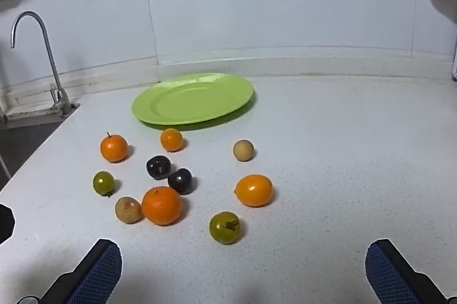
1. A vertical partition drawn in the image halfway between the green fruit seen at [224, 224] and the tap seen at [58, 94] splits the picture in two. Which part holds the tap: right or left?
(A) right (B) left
(B) left
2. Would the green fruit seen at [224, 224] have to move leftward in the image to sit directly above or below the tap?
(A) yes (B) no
(A) yes
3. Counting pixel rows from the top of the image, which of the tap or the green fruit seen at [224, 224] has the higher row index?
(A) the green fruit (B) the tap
(A) the green fruit
